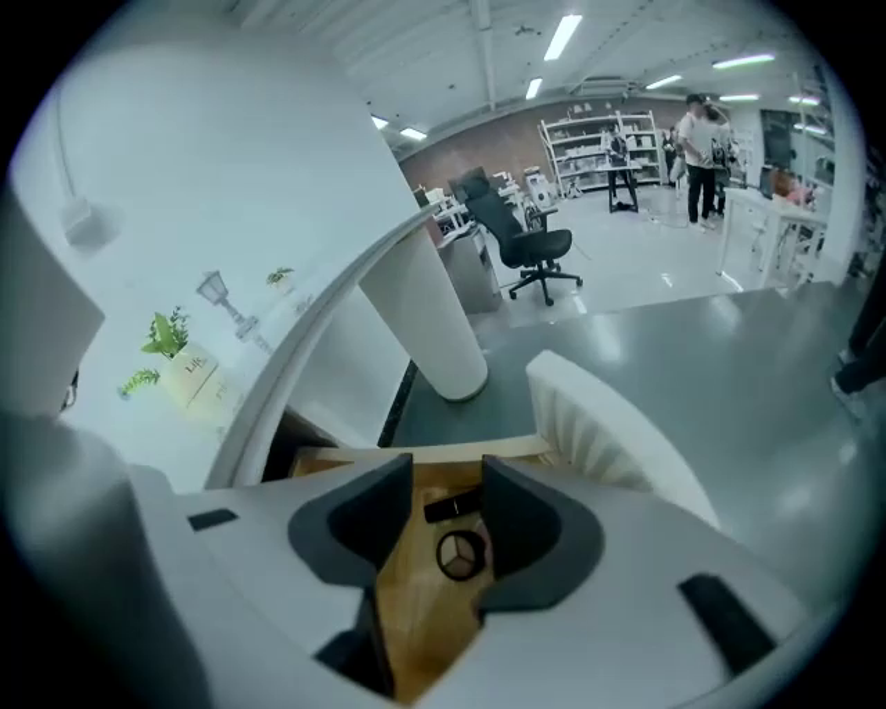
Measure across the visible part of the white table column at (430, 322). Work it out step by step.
Real span ~ 25.4 cm
Edges: (400, 344), (459, 302)
Span in the image = sqrt((459 - 400)**2 + (344 - 302)**2) = 72 px
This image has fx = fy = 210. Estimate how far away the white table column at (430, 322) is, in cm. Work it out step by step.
Distance from the camera = focal length * real span / span in the image = 210 * 25.4 / 72 = 74.1 cm
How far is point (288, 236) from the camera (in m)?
0.600
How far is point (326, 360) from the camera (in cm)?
67.9
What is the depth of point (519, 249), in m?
1.472
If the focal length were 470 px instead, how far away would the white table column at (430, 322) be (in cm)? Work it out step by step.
Distance from the camera = focal length * real span / span in the image = 470 * 25.4 / 72 = 165.8 cm
